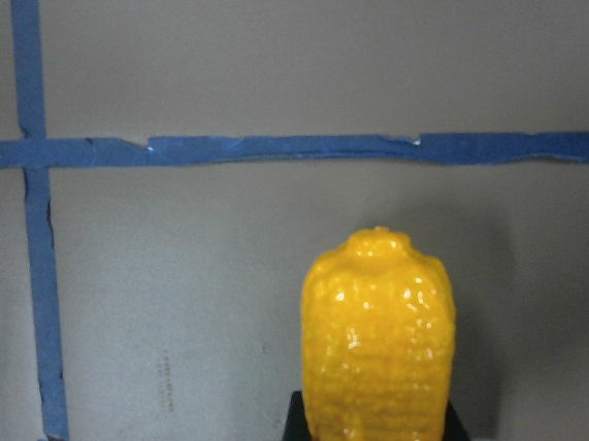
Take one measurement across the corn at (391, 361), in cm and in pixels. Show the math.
Physical span: about 3.9 cm
Opposite edges: (302, 361), (451, 361)
Apparent span = 451 - 302 = 149 px
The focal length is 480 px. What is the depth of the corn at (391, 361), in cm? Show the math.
Distance from the camera = focal length * physical span / apparent span = 480 * 3.9 / 149 = 12.6 cm
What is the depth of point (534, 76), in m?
0.14
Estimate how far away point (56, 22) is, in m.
0.16
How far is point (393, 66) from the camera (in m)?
0.15
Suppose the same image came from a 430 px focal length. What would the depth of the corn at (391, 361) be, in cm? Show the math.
Distance from the camera = focal length * physical span / apparent span = 430 * 3.9 / 149 = 11.3 cm
